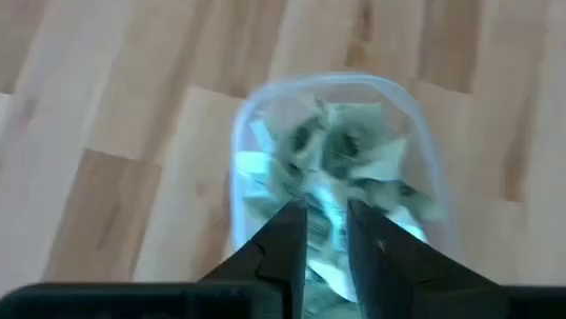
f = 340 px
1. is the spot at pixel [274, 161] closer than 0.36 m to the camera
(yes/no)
Yes
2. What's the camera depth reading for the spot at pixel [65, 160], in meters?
About 0.188 m
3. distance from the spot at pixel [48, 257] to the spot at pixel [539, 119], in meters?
About 0.311 m
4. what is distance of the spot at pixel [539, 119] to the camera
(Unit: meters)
About 0.224 m
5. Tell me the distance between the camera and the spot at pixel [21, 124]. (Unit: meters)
About 0.188 m
